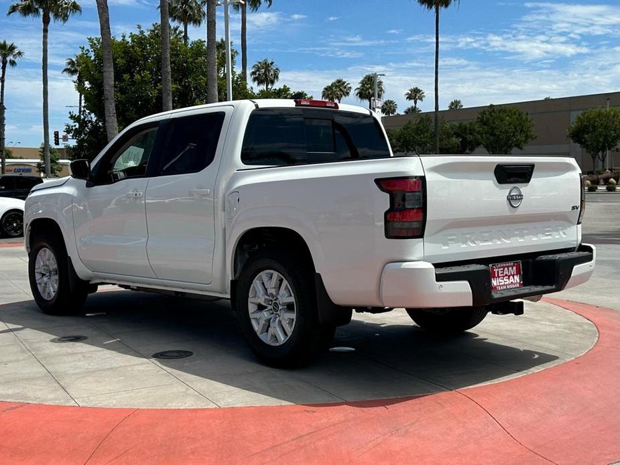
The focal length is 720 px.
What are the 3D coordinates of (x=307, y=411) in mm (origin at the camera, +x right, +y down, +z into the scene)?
(-13, 1160, 4672)

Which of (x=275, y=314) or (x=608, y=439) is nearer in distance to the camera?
(x=608, y=439)

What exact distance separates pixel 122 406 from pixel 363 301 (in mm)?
1776

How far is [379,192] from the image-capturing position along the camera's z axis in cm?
479

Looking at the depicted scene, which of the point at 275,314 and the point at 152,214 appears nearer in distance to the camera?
the point at 275,314

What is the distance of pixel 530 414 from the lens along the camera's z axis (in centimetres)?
473

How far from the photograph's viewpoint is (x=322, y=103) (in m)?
6.77

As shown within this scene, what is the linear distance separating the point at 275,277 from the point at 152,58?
1123 inches

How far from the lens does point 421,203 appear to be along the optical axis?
4766mm

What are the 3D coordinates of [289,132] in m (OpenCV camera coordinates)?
(-0.19, -0.90, 6.47)

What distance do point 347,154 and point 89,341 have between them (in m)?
3.02

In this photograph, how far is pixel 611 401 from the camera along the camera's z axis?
5.07 metres

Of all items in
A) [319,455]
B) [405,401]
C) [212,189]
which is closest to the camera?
[319,455]

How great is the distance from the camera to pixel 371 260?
487 cm

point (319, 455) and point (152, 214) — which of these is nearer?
point (319, 455)

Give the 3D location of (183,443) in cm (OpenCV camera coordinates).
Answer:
(-74, 123, 421)

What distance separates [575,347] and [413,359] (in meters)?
1.53

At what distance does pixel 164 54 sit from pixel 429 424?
22.9m

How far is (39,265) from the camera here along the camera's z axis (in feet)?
27.4

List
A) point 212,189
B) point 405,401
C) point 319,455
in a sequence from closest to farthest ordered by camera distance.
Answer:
point 319,455, point 405,401, point 212,189

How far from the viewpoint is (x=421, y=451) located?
13.6 feet

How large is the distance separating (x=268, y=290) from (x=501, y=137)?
72500 millimetres

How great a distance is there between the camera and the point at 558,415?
15.7ft
